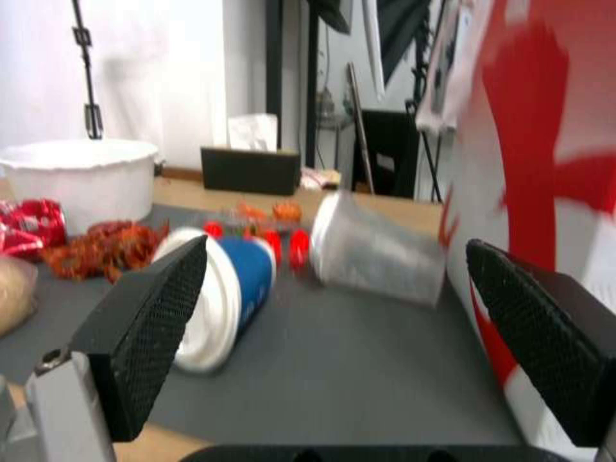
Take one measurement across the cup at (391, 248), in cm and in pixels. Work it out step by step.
Physical span ≈ 15.5 cm
Opposite edges: (311, 232), (445, 260)
Span in pixels = √((445 - 311)² + (260 - 232)²) = 137 px
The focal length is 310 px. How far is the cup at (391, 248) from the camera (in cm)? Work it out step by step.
Depth = focal length × physical span / span in pixels = 310 × 15.5 / 137 = 35.1 cm
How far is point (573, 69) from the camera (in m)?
0.192
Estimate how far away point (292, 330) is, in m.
0.325
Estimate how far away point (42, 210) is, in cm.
41.7
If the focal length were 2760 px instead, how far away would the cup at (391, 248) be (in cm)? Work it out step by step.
Depth = focal length × physical span / span in pixels = 2760 × 15.5 / 137 = 312.3 cm
